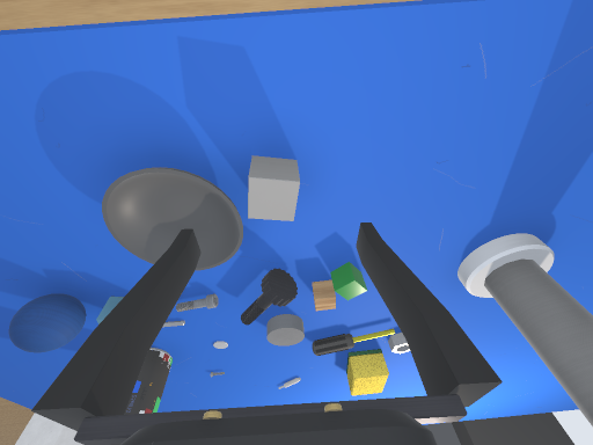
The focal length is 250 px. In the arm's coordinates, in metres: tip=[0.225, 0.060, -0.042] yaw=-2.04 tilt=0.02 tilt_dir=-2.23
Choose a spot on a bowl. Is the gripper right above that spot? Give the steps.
Bowl: pixel (169, 210)
Going straight down, the gripper lands at: (278, 206)
Error right in the image ~ -0.092 m
Error up in the image ~ -0.021 m
Image right, in the arm's axes = (cos(yaw), sin(yaw)) = (cos(-2.04), sin(-2.04)) = (-0.452, -0.892)
Image up, in the arm's axes = (-sin(yaw), cos(yaw)) = (0.892, -0.452)
Move = error right * image right + error up * image up = -0.092 * (-0.452, -0.892) + (-0.021) * (0.892, -0.452) = (0.023, 0.092) m
New position = tip + move = (0.225, 0.060) + (0.023, 0.092) = (0.248, 0.152) m
Length of the move = sqrt(0.023**2 + 0.092**2) = 0.095 m
Lined up (within 0.02 m)? 0.095 >= 0.02, so no
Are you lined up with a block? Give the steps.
Block: pixel (272, 188)
Going straight down, the gripper lands at: (278, 206)
Error right in the image ~ -0.003 m
Error up in the image ~ 0.015 m
Image right, in the arm's axes = (cos(yaw), sin(yaw)) = (cos(-2.04), sin(-2.04)) = (-0.452, -0.892)
Image up, in the arm's axes = (-sin(yaw), cos(yaw)) = (0.892, -0.452)
Move = error right * image right + error up * image up = -0.003 * (-0.452, -0.892) + 0.015 * (0.892, -0.452) = (0.015, -0.004) m
New position = tip + move = (0.225, 0.060) + (0.015, -0.004) = (0.240, 0.056) m
Length of the move = sqrt(0.015**2 + (-0.004)**2) = 0.016 m
Lined up (within 0.02 m)? 0.016 < 0.02, so yes
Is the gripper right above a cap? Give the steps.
Cap: pixel (285, 329)
Going straight down, the gripper lands at: (278, 206)
Error right in the image ~ -0.001 m
Error up in the image ~ -0.204 m
Image right, in the arm's axes = (cos(yaw), sin(yaw)) = (cos(-2.04), sin(-2.04)) = (-0.452, -0.892)
Image up, in the arm's axes = (-sin(yaw), cos(yaw)) = (0.892, -0.452)
Move = error right * image right + error up * image up = -0.001 * (-0.452, -0.892) + (-0.204) * (0.892, -0.452) = (-0.182, 0.093) m
New position = tip + move = (0.225, 0.060) + (-0.182, 0.093) = (0.043, 0.153) m
Length of the move = sqrt((-0.182)**2 + 0.093**2) = 0.204 m
Lined up (within 0.02 m)? 0.204 >= 0.02, so no
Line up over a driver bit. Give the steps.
Driver bit: pixel (174, 323)
Going straight down, the gripper lands at: (278, 206)
Error right in the image ~ -0.144 m
Error up in the image ~ -0.201 m
Image right, in the arm's axes = (cos(yaw), sin(yaw)) = (cos(-2.04), sin(-2.04)) = (-0.452, -0.892)
Image up, in the arm's axes = (-sin(yaw), cos(yaw)) = (0.892, -0.452)
Move = error right * image right + error up * image up = -0.144 * (-0.452, -0.892) + (-0.201) * (0.892, -0.452) = (-0.114, 0.219) m
New position = tip + move = (0.225, 0.060) + (-0.114, 0.219) = (0.111, 0.279) m
Length of the move = sqrt((-0.114)**2 + 0.219**2) = 0.247 m
Lined up before moving (within 0.02 m)? 0.247 >= 0.02, so no
